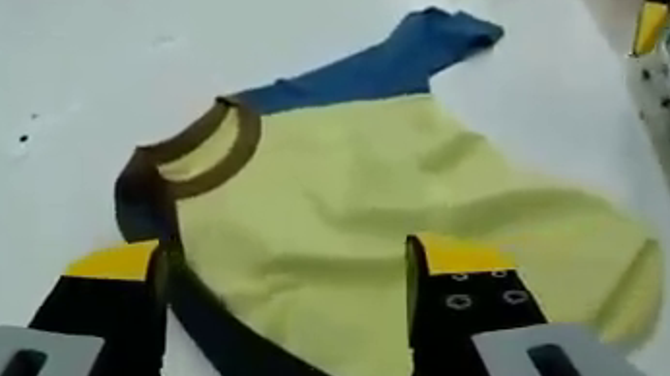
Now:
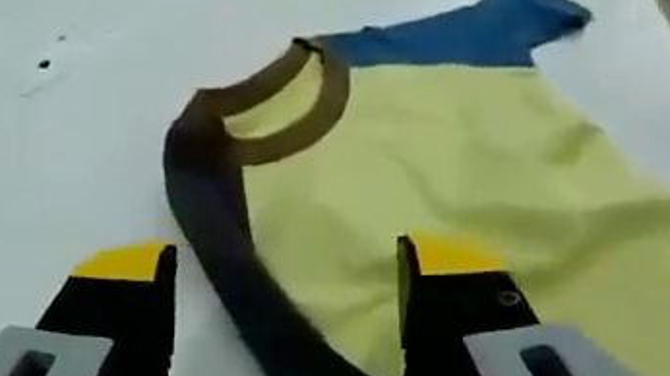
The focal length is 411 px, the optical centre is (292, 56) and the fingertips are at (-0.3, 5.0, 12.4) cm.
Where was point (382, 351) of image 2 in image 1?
[288, 328]
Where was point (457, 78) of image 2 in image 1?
[354, 112]
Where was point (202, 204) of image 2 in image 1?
[146, 231]
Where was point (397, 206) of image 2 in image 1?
[298, 218]
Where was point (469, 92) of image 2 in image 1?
[363, 122]
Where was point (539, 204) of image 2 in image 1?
[412, 206]
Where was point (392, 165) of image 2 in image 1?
[294, 187]
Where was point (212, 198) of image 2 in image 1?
[153, 227]
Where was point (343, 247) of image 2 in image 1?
[257, 254]
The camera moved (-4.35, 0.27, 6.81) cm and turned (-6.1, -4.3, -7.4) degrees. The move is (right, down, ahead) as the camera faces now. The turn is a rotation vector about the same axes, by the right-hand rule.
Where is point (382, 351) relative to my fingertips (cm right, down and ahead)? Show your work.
Match in image 1: (288, 328)
Lens distortion: too large to triangulate
Depth by eye ≈ 13.0 cm
Right of the camera ≈ 3.6 cm
Down from the camera ≈ 11.8 cm
From the fingertips = (right, down, depth) − fingertips = (3.6, 11.8, 13.0) − (-0.3, 5.0, 12.4) = (3.9, 6.8, 0.6) cm
Between the fingers? no
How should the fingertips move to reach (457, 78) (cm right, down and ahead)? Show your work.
Match in image 1: (354, 112)
Lens distortion: too large to triangulate
Depth by eye ≈ 28.6 cm
Right of the camera ≈ 12.3 cm
Down from the camera ≈ 1.6 cm
From the fingertips = (right, down, depth) − fingertips = (12.3, 1.6, 28.6) − (-0.3, 5.0, 12.4) = (12.6, -3.4, 16.2) cm
Between the fingers? no
